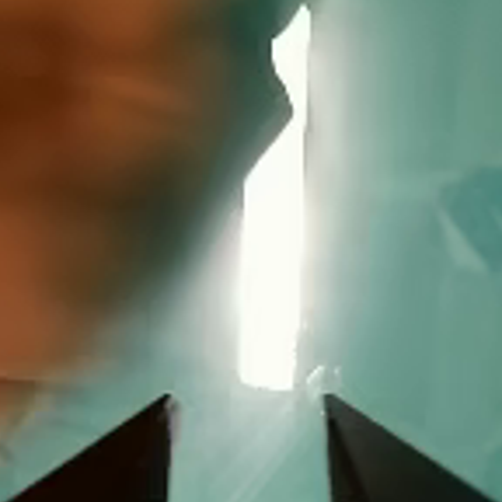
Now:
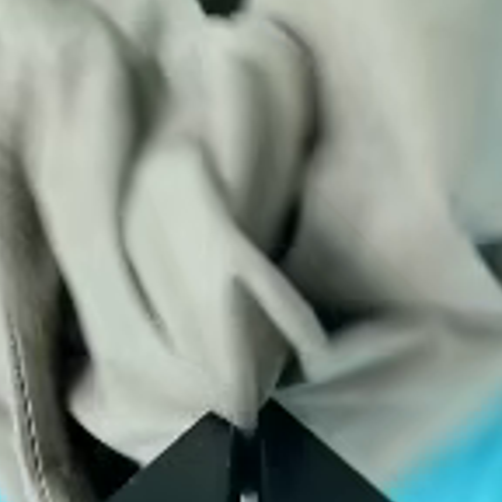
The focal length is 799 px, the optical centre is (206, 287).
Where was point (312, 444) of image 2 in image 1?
on the gripper
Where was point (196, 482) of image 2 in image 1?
on the gripper
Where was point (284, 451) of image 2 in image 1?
on the gripper
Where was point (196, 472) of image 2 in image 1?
on the gripper
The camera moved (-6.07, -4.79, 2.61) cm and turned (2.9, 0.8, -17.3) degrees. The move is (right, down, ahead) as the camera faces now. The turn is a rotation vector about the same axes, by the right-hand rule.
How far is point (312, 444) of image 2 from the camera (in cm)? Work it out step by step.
In image 1: it moves with the camera, so can't triangulate
Depth by eye ~ 13.6 cm
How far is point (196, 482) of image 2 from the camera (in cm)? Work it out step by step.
In image 1: it moves with the camera, so can't triangulate
Depth by eye ~ 12.4 cm
